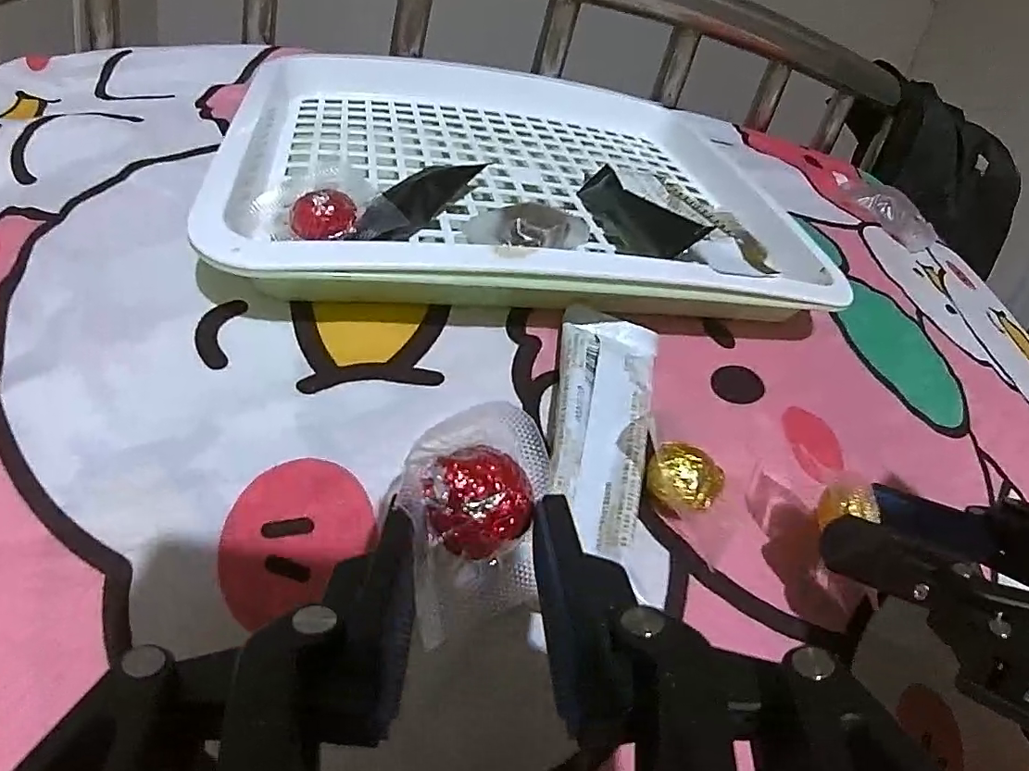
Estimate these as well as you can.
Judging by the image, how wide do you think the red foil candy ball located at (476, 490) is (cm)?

2.3 centimetres

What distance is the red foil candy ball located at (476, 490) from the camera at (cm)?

11.5 centimetres

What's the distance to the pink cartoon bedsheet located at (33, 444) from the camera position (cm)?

14.0 centimetres

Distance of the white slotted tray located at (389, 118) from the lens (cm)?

33.4 centimetres

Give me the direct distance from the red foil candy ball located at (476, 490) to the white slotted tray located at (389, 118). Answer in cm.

29.0 centimetres

